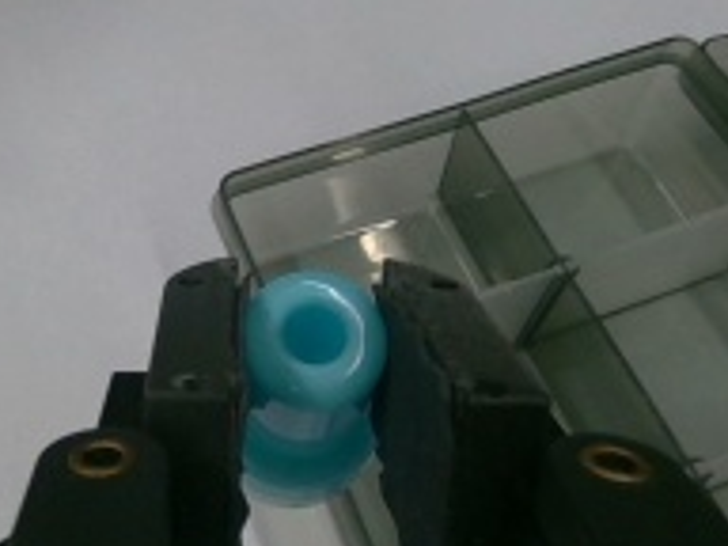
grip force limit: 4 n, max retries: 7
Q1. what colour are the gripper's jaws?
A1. black

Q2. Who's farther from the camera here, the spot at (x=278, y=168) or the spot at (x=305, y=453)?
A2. The spot at (x=278, y=168).

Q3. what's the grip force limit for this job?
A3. 4 n

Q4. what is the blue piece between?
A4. the two black gripper jaws

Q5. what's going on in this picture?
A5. a black gripper is holding a shiny light blue piece with a hole in its top, over the edge of a clear divided plastic box on a pale surface.

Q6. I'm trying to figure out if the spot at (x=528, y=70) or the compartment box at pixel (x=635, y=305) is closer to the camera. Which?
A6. The compartment box at pixel (x=635, y=305).

